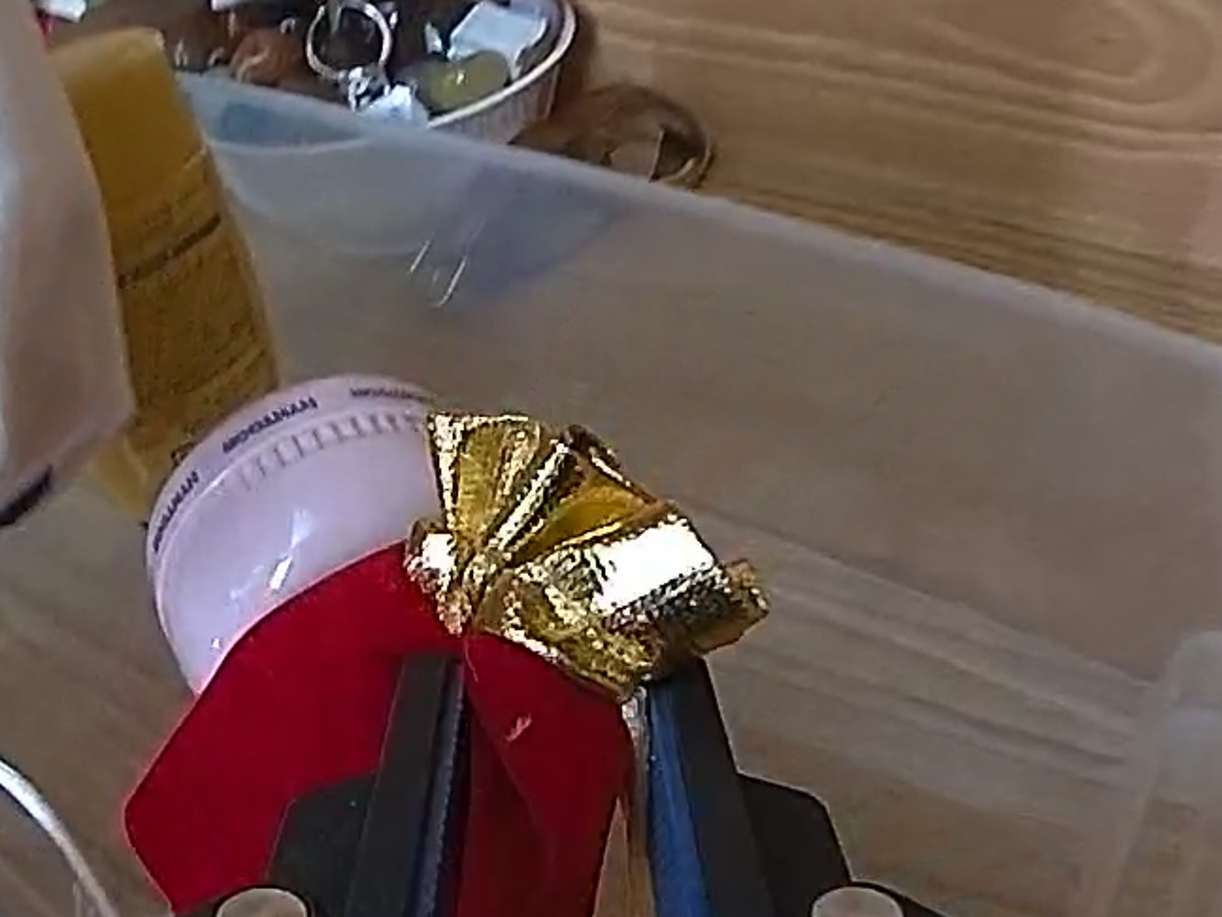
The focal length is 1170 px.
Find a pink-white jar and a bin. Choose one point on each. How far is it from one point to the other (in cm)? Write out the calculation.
Pink-white jar: at (278, 514), depth: about 14.3 cm
Bin: at (938, 438), depth: about 18.8 cm
Gap across the image: about 10.0 cm
Depth gap = 18.8 - 14.3 = 4.5 cm
Straight-line distance = sqrt(gap across the image^2 + depth gap^2) = sqrt(10.0^2 + 4.5^2) = 11.0 cm
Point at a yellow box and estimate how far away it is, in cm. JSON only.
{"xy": [183, 250], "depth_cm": 21.3}
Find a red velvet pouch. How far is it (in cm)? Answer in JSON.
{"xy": [280, 717], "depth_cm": 11.9}
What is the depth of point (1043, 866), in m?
0.17
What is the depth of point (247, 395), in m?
0.24
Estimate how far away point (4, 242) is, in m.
0.11
